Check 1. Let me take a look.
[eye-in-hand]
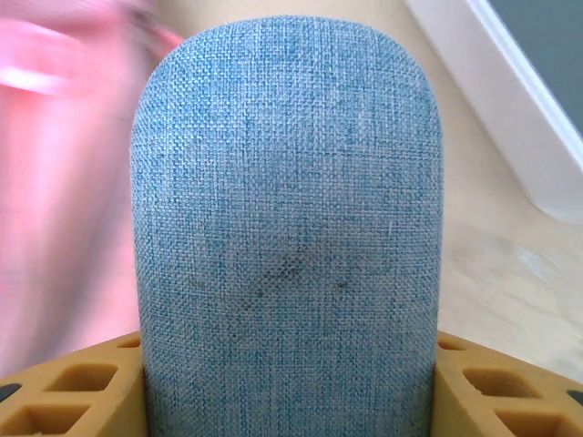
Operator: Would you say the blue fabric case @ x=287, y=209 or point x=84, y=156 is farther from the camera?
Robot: point x=84, y=156
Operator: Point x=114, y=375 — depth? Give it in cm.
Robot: 6.4 cm
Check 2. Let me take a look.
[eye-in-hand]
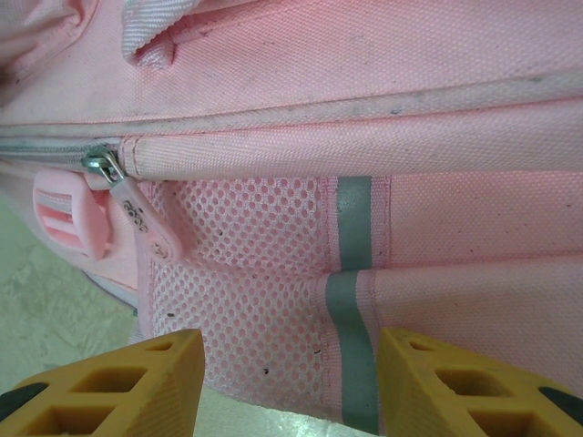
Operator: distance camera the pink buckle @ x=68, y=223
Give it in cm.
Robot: 13.6 cm
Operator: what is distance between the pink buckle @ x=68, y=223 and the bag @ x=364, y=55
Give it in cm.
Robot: 12.2 cm
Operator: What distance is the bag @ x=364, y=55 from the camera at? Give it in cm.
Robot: 7.6 cm
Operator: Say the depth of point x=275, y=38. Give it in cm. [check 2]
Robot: 8.7 cm
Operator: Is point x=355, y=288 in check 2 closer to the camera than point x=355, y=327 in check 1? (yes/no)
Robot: no
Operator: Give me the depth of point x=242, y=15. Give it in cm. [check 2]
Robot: 9.0 cm
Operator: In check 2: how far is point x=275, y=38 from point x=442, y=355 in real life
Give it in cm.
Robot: 8.2 cm
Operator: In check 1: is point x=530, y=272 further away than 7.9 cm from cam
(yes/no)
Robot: yes
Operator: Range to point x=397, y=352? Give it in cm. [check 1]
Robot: 6.2 cm
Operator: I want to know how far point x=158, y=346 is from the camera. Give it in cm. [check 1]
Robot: 6.2 cm
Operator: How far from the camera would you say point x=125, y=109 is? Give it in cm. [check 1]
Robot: 18.2 cm
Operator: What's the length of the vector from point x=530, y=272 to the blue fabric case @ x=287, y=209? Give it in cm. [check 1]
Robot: 17.8 cm
